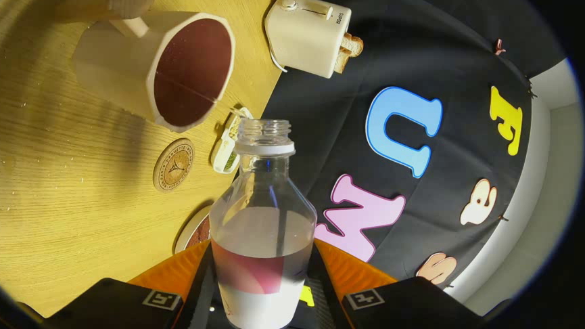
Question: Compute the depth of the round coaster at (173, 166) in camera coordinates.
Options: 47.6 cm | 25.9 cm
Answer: 25.9 cm

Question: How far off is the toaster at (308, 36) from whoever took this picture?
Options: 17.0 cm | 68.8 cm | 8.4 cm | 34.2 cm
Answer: 34.2 cm

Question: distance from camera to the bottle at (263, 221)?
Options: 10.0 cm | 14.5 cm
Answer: 10.0 cm

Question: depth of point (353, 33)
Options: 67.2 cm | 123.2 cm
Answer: 67.2 cm

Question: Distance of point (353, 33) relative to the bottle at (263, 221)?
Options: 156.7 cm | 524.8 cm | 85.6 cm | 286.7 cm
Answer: 85.6 cm

